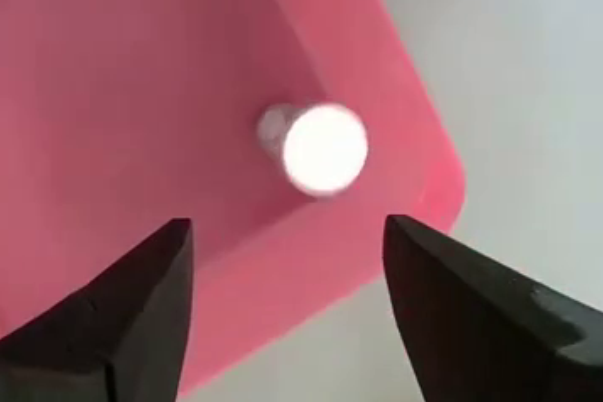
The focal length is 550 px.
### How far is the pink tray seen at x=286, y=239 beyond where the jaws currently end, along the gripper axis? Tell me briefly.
Roughly 10.9 centimetres.

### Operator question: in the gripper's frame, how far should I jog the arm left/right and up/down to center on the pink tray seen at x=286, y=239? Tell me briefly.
Shift 0.5 centimetres to the right and 6.1 centimetres down.

